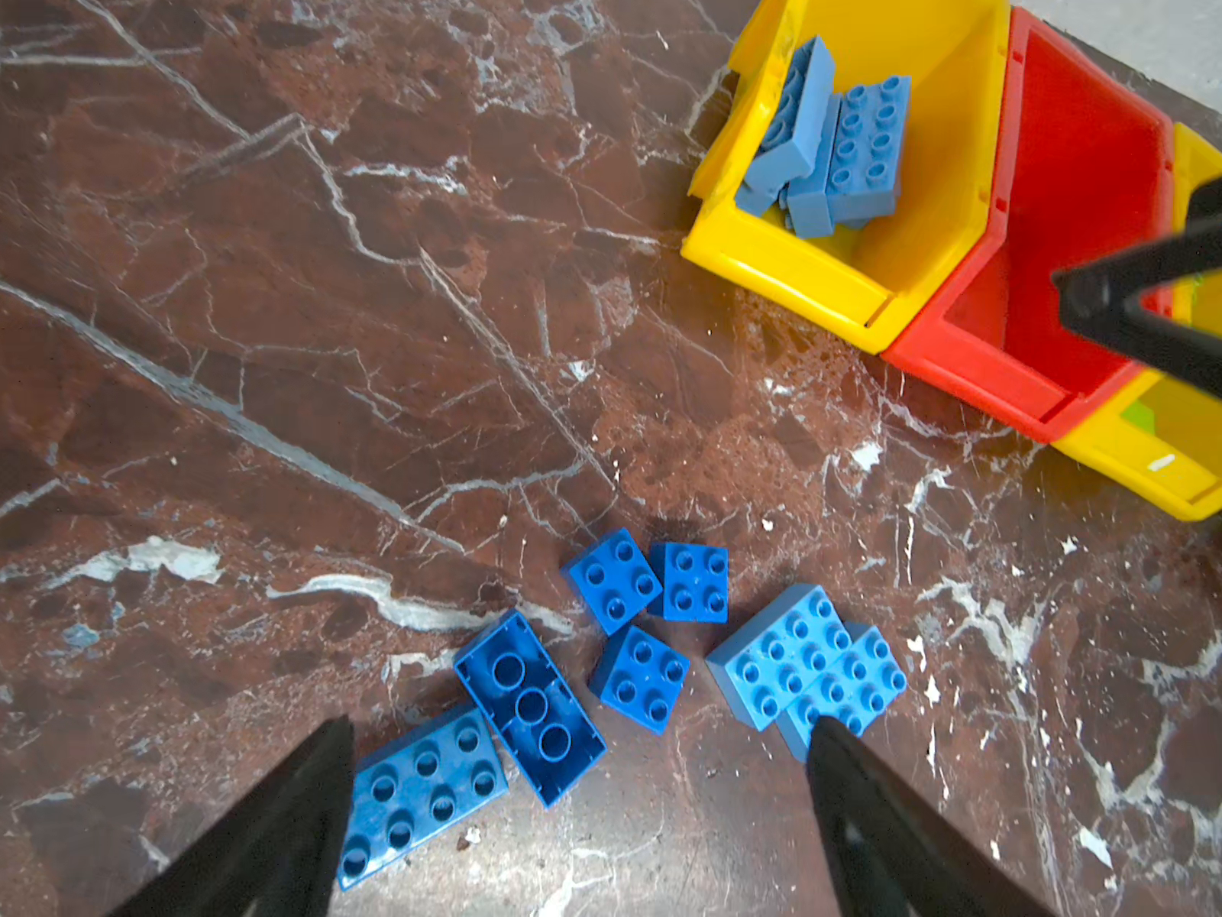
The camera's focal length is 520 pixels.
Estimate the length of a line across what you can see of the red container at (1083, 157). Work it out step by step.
Real span ≈ 18.5 cm
Edge pixels: (991, 414), (1117, 84)
Apparent span = √((1117 - 991)² + (414 - 84)²) = 353 px
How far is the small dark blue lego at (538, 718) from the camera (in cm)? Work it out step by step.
Real span ≈ 6.5 cm
Edge pixels: (482, 634), (578, 779)
Apparent span = √((578 - 482)² + (779 - 634)²) = 174 px
Distance = focal length · real span / apparent span = 520 · 6.5 / 174 = 19.4 cm
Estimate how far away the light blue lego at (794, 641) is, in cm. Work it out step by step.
Real span ≈ 6.5 cm
Edge pixels: (727, 700), (832, 608)
Apparent span = √((832 - 727)² + (700 - 608)²) = 140 px
Distance = focal length · real span / apparent span = 520 · 6.5 / 140 = 24.1 cm
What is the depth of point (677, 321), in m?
0.276
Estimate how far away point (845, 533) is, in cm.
28.2
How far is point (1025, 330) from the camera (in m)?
0.324
